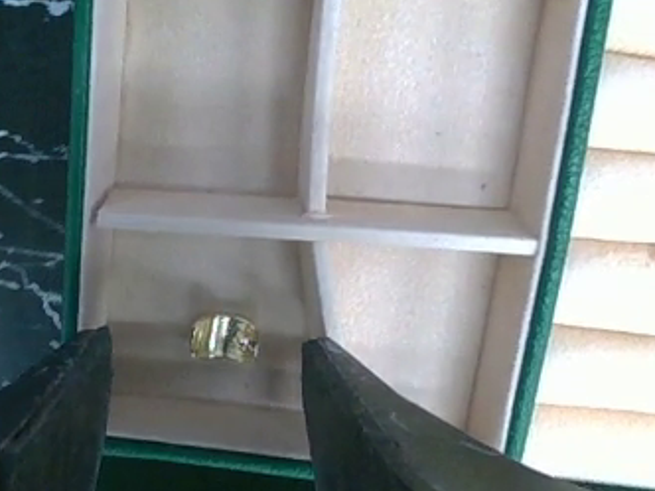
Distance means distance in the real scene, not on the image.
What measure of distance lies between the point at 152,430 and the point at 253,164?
0.192 ft

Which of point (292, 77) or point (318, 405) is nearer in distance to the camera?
point (318, 405)

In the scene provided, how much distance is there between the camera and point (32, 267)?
0.629ft

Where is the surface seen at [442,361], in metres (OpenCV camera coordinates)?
(0.024, 0.024, 0.166)

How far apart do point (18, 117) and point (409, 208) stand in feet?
0.315

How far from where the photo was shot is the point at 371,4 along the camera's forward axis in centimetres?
14.6

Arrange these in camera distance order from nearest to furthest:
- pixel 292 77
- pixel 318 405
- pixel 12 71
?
pixel 318 405, pixel 292 77, pixel 12 71

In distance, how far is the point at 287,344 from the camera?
0.164 meters

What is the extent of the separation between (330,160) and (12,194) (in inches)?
3.33

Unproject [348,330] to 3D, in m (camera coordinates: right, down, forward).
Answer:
(0.004, 0.018, 0.162)

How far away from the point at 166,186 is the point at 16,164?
5.4 cm

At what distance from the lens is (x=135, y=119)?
14.9cm

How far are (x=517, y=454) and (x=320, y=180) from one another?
0.069 m

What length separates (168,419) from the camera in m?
0.159

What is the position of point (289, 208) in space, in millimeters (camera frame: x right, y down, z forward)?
(-8, -7, 151)

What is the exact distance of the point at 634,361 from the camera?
0.573 feet

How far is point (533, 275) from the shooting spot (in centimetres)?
15.1

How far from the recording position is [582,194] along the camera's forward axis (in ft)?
0.539

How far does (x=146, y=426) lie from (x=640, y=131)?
0.383 feet

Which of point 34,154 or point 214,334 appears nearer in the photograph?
point 214,334

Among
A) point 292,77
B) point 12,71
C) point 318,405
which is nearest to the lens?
point 318,405

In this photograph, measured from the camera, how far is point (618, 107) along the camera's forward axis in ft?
0.535

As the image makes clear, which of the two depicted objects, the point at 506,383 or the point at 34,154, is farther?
the point at 34,154
